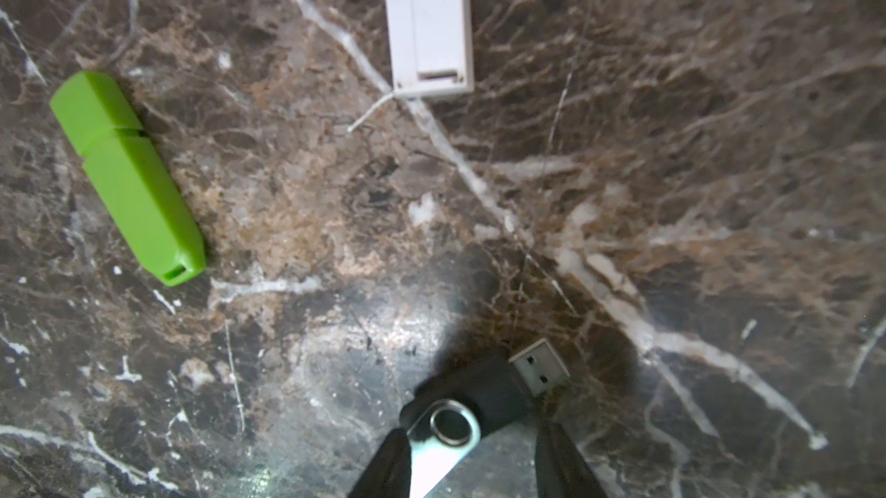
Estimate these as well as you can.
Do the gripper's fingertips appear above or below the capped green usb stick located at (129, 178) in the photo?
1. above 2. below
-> 2
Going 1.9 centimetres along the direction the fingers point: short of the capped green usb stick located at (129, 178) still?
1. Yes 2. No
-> 1
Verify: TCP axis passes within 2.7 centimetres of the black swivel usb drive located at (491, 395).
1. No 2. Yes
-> 2
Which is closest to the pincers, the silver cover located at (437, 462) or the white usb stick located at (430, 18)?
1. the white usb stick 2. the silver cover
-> 2
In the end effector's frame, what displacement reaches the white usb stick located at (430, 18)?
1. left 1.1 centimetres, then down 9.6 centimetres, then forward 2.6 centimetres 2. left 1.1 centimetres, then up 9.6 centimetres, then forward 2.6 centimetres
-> 2
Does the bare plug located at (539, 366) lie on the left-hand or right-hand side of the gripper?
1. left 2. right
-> 2
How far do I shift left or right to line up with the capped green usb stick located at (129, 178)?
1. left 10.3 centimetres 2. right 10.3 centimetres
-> 1
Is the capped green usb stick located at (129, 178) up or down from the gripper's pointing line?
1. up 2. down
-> 1
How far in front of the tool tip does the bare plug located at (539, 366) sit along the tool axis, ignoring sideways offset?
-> 0.9 centimetres
